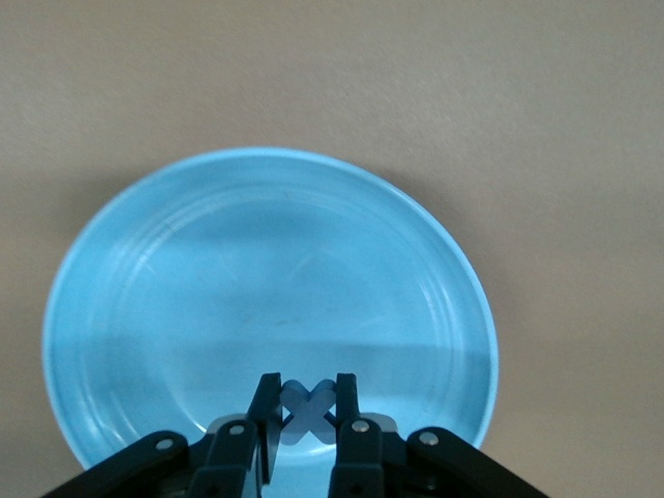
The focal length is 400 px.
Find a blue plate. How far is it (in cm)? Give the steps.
Pixel: (243, 264)
Endpoints: (46, 314), (482, 290)
Apparent size = sqrt((482 - 46)**2 + (314 - 290)**2) = 437 px
Physical size ~ 18.3 cm
Depth = focal length * physical size / apparent size = 400 * 18.3 / 437 = 16.8 cm
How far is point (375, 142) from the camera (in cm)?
17.5
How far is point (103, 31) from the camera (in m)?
0.167
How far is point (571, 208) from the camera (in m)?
0.179
